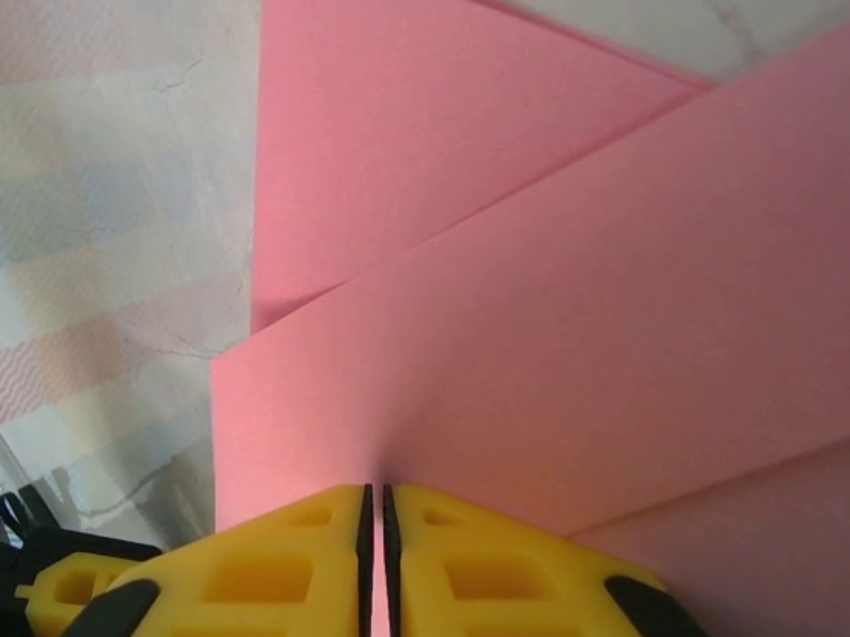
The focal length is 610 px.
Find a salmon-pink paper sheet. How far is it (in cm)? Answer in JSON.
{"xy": [639, 334], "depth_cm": 5.6}
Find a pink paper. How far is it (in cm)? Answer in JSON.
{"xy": [419, 99], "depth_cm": 6.6}
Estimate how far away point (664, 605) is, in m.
0.057
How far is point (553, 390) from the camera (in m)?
0.065
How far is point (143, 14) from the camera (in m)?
0.104
